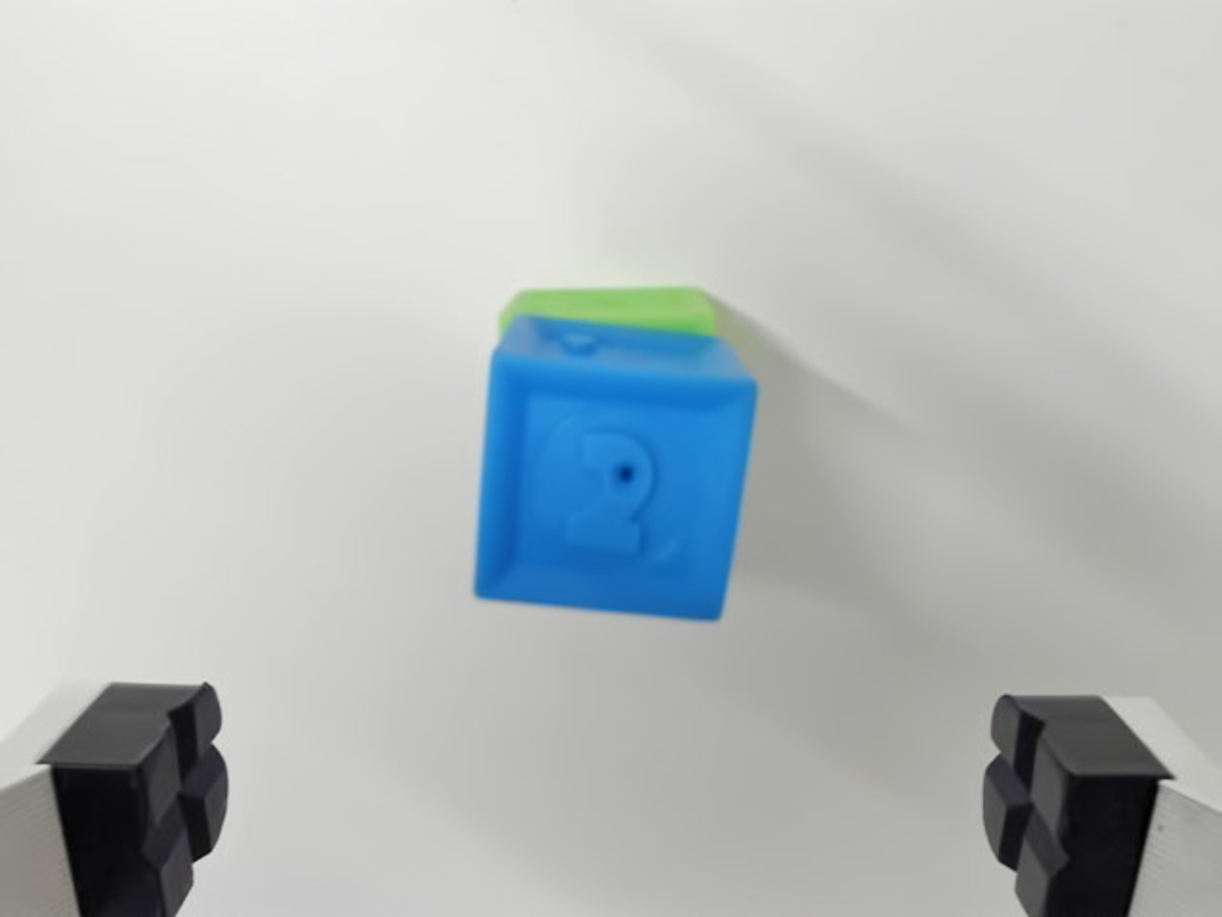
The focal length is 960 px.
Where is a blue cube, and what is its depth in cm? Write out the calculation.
Location: (617, 444)
Edges: (485, 454), (743, 483)
Apparent size = sqrt((743 - 485)^2 + (483 - 454)^2) = 260 px
Actual size: about 5.2 cm
Depth = focal length * actual size / apparent size = 960 * 5.2 / 260 = 19.2 cm
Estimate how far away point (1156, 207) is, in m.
0.282
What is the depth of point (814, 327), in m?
0.291
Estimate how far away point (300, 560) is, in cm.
30.9
